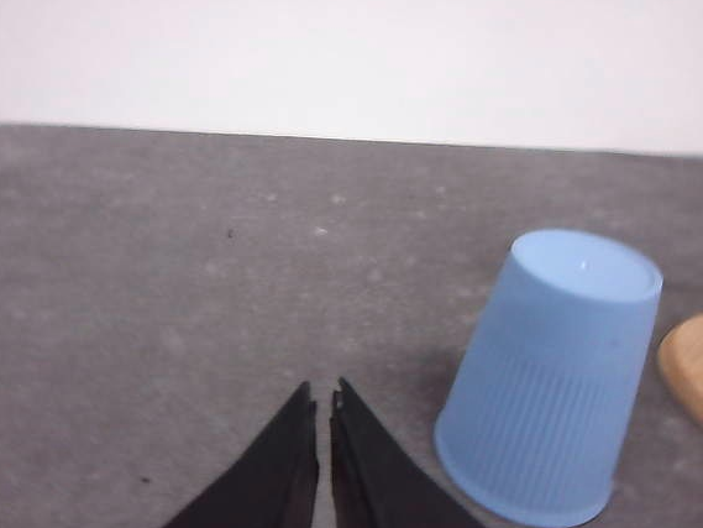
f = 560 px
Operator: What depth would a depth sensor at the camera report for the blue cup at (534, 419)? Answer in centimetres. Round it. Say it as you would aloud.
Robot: Twenty-three centimetres
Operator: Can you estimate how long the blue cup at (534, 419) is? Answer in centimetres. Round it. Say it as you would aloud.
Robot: Thirteen centimetres
